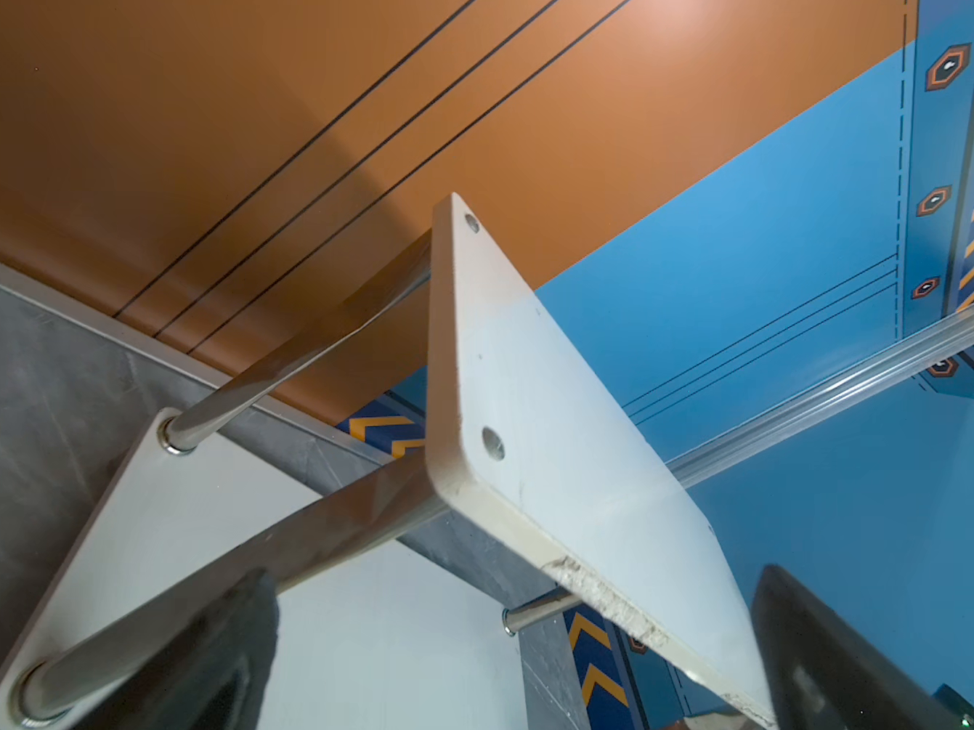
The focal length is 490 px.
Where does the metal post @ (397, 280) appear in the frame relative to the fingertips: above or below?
In the frame, the metal post @ (397, 280) is above the fingertips.
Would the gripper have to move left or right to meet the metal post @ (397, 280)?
That's left.
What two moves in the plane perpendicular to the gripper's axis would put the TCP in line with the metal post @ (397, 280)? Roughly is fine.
It's 73 millimetres to the left and 32 millimetres down.
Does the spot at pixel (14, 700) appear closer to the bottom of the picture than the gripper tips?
Yes.
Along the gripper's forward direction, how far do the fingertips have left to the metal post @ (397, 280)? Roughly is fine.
The metal post @ (397, 280): 226 millimetres.
